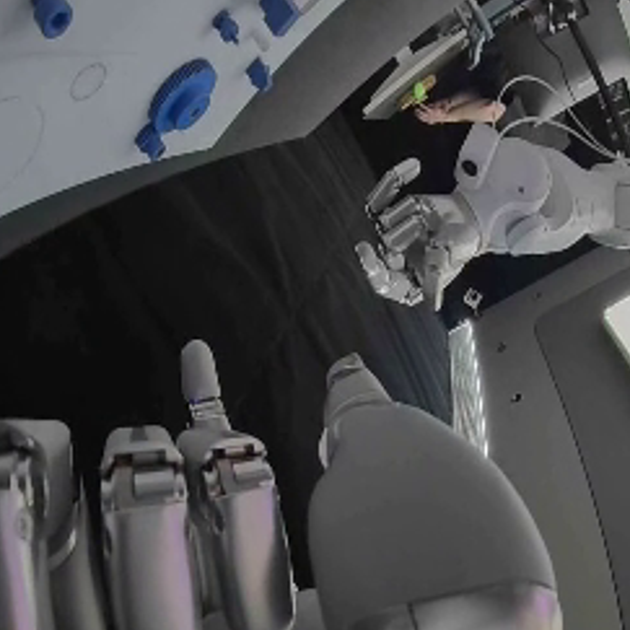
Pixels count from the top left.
How far off is the point at (53, 149) from whoever took this picture? A rough figure will do.

Approx. 18 cm.

For the log: distance between the point at (130, 71) and the point at (234, 68)? A rough figure will do.

Approx. 13 cm.

The point at (92, 172) and the point at (206, 146): distance? A rough figure will do.

Approx. 19 cm.

